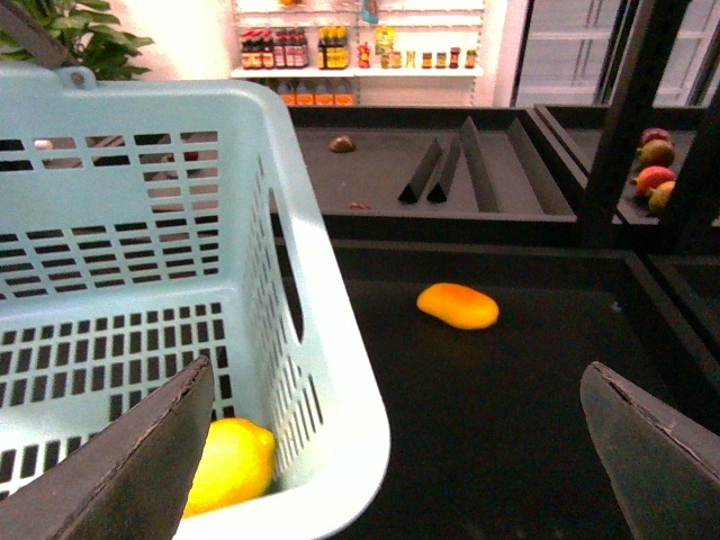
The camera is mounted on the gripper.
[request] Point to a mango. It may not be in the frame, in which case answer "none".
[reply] 458,306
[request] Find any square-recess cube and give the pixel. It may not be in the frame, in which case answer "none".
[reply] none
